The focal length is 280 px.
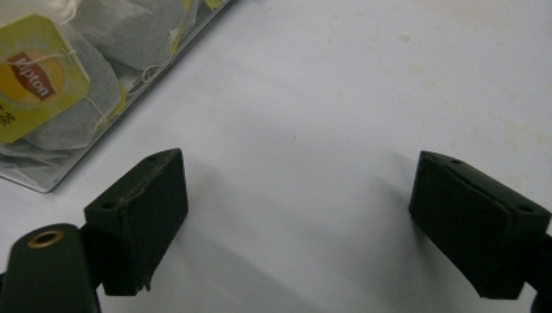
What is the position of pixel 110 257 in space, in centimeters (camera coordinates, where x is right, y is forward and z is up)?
(-3.6, 6.1, -2.2)

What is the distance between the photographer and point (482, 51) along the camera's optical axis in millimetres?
139

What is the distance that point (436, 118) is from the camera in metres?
0.12

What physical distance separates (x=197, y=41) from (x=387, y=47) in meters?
0.09

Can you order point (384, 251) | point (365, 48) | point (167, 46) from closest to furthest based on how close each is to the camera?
1. point (384, 251)
2. point (167, 46)
3. point (365, 48)

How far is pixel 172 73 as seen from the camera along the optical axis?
0.424 ft

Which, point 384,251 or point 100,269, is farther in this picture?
point 384,251

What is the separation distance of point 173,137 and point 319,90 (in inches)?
2.59

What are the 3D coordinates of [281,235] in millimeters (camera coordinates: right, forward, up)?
(2, 98, -27)

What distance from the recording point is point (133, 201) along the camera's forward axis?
6.3cm

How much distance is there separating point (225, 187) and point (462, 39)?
139 millimetres

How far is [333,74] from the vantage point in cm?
13.1

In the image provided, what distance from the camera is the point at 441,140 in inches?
4.58

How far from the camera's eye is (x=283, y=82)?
0.13 m

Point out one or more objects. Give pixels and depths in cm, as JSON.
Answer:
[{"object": "tag", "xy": [35, 73], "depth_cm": 7.8}]

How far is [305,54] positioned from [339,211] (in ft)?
0.26

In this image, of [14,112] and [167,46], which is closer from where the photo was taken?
[14,112]

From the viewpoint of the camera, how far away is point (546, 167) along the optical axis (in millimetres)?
112
